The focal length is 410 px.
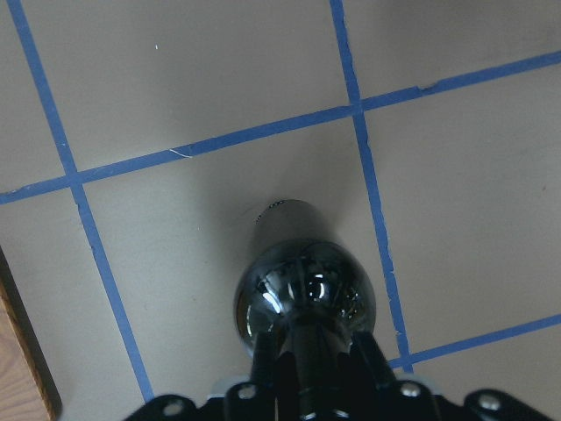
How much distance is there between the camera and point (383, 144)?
34.6 cm

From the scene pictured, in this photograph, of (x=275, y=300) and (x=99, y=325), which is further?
(x=99, y=325)

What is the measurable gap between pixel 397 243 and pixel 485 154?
107mm

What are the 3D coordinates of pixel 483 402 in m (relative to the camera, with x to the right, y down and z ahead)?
(0.052, 0.049, 0.105)

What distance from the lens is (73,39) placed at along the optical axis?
1.039ft

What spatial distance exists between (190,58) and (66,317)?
9.78 inches

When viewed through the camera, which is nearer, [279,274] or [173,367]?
[279,274]

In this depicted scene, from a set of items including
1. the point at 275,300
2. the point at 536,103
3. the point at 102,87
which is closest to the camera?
the point at 275,300

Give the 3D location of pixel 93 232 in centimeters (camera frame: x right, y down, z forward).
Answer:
(-16.1, 1.8, 34.6)

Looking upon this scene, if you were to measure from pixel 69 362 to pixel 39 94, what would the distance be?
23.4 cm

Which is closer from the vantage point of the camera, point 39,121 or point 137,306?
point 39,121

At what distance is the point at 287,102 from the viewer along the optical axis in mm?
335

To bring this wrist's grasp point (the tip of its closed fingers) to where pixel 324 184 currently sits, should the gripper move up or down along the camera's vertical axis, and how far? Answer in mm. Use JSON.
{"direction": "up", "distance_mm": 81}

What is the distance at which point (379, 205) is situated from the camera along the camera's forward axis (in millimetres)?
356

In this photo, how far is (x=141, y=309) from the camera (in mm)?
361

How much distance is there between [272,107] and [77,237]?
0.649 ft

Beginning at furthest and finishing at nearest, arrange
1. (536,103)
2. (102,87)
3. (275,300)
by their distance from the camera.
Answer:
(536,103), (102,87), (275,300)

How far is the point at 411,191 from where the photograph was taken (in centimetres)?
35.5

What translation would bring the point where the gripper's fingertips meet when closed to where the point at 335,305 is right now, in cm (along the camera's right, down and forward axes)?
(1.1, -1.5, 2.4)

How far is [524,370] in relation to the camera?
39.5 centimetres

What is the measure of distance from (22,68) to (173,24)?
0.12 meters

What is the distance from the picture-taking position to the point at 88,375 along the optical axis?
14.56 inches

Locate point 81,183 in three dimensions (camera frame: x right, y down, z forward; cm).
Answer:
(-16.8, -2.4, 33.7)

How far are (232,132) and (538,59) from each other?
264mm

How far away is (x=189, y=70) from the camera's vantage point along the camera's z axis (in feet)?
1.07

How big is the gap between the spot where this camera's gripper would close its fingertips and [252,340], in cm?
4.2

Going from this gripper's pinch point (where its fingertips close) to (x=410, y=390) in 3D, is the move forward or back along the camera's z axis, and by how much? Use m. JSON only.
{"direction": "back", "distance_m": 0.048}
